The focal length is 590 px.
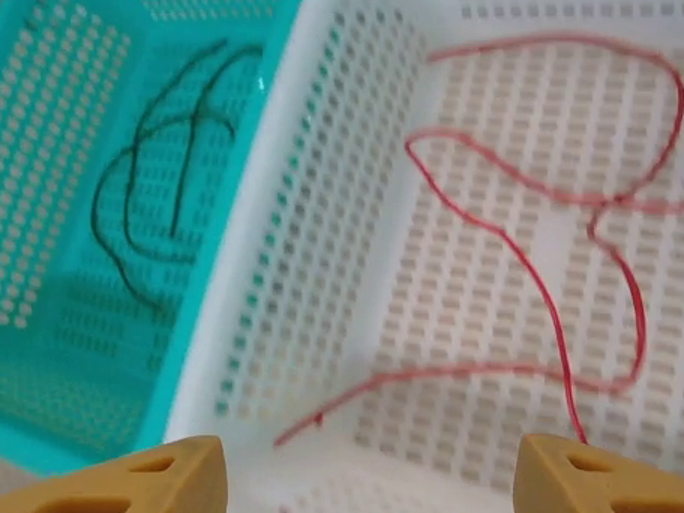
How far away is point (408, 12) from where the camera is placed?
1.161 feet

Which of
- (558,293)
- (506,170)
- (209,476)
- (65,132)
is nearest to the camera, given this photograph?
(209,476)

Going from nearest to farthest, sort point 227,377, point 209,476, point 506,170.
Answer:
point 209,476
point 227,377
point 506,170

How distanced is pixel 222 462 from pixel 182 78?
439 millimetres

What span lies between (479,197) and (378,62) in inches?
3.85

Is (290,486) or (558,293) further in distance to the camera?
(558,293)

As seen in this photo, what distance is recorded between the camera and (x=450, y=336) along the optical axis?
1.076 ft

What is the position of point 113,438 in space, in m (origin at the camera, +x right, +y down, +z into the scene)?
(-0.117, 0.094, 0.308)

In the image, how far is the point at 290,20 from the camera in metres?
0.310

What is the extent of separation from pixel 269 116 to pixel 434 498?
0.683ft

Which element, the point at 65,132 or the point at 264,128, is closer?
the point at 264,128

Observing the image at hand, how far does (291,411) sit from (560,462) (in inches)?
9.71

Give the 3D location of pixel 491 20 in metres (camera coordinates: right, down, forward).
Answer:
(0.093, -0.147, 0.362)

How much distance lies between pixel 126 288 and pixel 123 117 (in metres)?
0.152

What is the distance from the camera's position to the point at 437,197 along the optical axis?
354 millimetres

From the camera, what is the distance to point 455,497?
0.976 ft

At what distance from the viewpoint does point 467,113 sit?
0.361 meters

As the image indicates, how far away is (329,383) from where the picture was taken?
335 mm

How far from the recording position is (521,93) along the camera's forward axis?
0.349 metres

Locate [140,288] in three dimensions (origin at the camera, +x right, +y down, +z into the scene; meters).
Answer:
(-0.147, 0.023, 0.437)

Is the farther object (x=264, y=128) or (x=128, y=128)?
(x=128, y=128)

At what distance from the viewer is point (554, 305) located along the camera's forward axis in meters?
0.308

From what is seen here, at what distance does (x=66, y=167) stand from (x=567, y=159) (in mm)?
376
